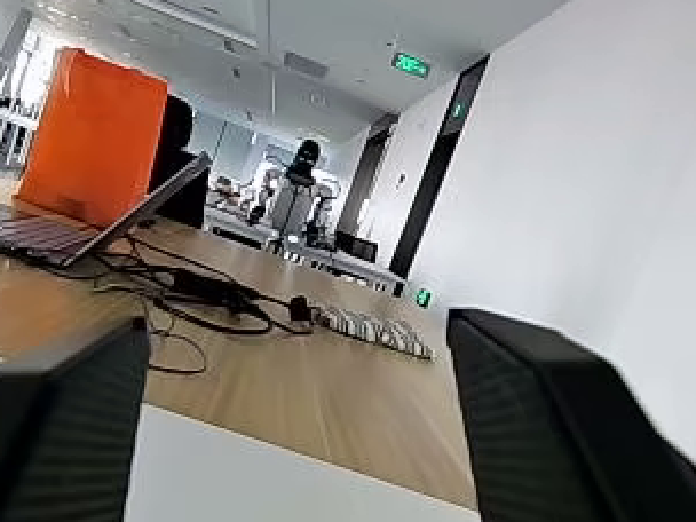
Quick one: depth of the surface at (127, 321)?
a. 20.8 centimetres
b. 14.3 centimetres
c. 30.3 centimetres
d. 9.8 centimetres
d
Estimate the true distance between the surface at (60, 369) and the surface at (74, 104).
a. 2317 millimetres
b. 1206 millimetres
b
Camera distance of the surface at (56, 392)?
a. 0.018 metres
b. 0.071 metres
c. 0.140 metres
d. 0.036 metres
b
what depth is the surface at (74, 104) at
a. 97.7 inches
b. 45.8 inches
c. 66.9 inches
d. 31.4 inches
b
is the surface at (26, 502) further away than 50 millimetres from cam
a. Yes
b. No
a
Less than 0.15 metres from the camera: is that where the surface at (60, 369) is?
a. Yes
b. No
a
